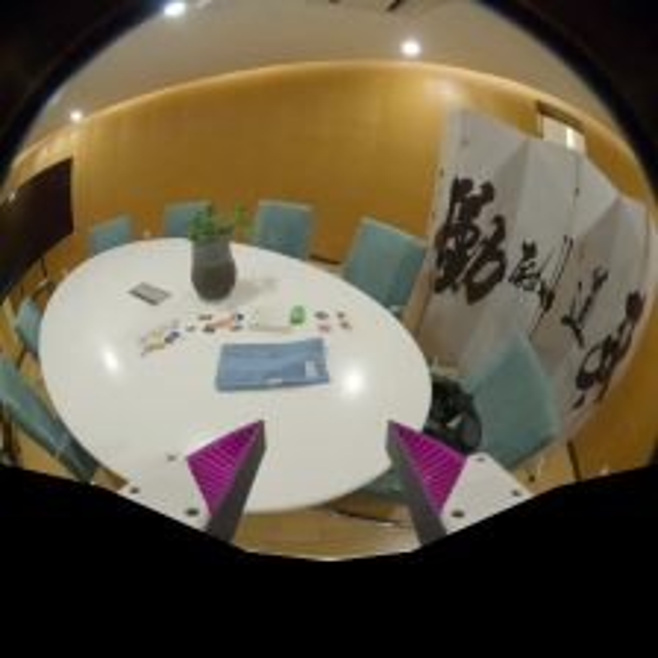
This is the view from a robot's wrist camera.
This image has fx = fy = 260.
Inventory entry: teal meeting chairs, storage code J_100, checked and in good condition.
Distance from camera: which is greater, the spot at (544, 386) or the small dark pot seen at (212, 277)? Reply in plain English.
The small dark pot seen at (212, 277) is further away.
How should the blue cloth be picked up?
Pinch a folded edge gently
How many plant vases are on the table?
One
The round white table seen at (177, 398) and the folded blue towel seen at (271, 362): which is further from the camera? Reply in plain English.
The folded blue towel is further away.
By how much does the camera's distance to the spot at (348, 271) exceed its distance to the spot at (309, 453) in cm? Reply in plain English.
I'd say 111.1 cm.
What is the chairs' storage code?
J_100
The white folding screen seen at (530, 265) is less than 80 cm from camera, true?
no
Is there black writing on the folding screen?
Yes, large black characters
